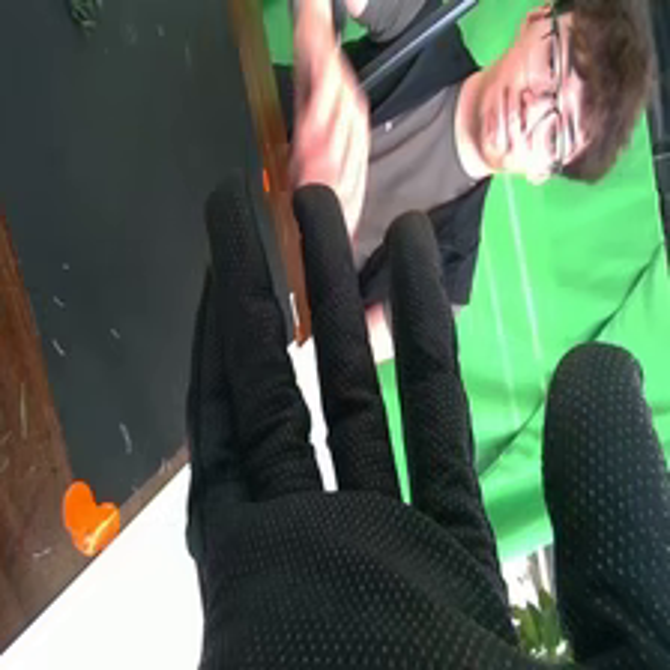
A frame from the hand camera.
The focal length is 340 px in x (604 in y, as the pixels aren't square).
[request] How far off is the point at <112, 303> from whoever took this picture?
[reply] 0.18 metres
[request] How far off is the point at <222, 28> from whoever took this picture?
[reply] 0.39 metres
[request] How far off is the point at <584, 228> from whoever took this picture?
[reply] 1.27 metres
